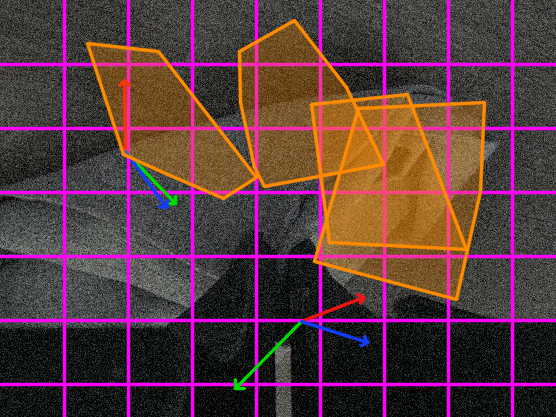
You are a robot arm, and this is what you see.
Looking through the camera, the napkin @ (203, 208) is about 0.164 meters away.
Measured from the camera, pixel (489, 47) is 0.205 meters away.
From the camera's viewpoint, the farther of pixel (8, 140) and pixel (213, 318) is pixel (8, 140).
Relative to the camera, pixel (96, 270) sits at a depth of 0.162 meters.
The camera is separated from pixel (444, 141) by 0.187 meters.
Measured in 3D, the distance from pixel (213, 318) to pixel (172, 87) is 0.103 meters.
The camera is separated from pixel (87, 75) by 0.153 meters.
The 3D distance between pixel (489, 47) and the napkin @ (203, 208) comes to 0.141 meters.
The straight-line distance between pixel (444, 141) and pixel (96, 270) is 0.135 meters.
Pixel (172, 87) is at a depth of 0.165 meters.
